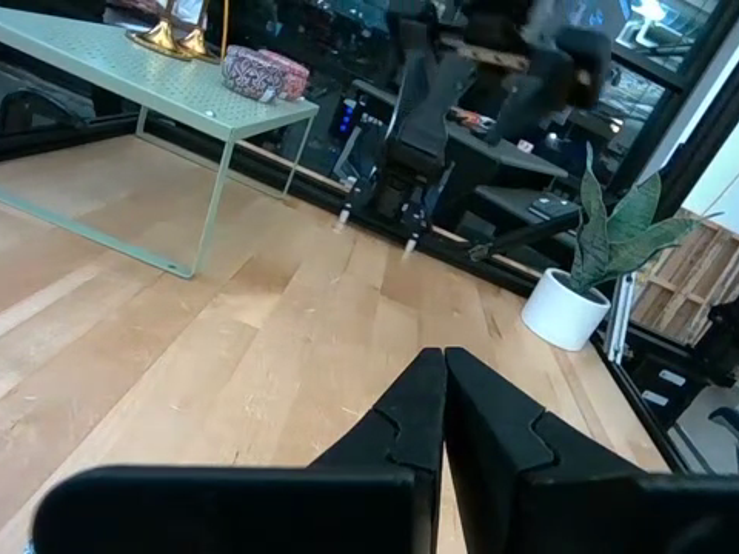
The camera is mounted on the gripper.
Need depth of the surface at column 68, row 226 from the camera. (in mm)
Around 427mm
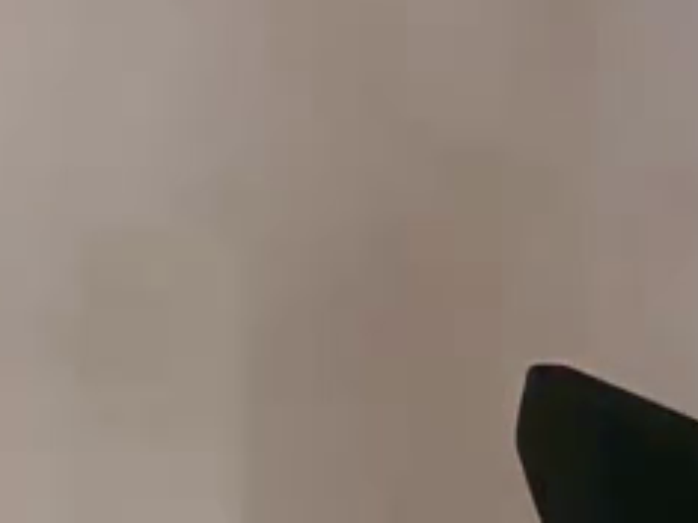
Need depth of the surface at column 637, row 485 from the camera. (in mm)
Around 93mm
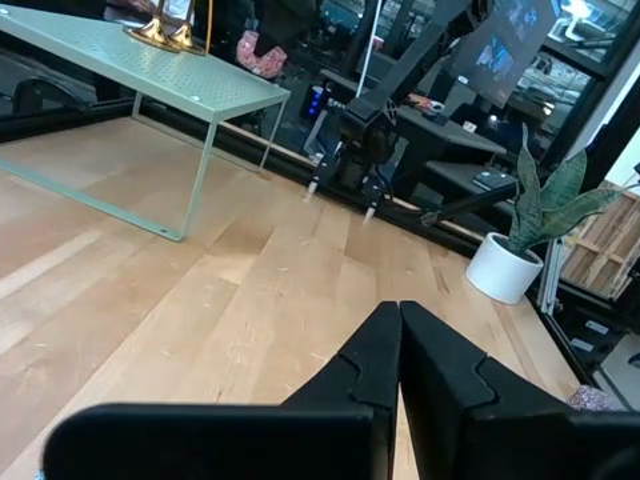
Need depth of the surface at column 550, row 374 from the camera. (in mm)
Around 494mm
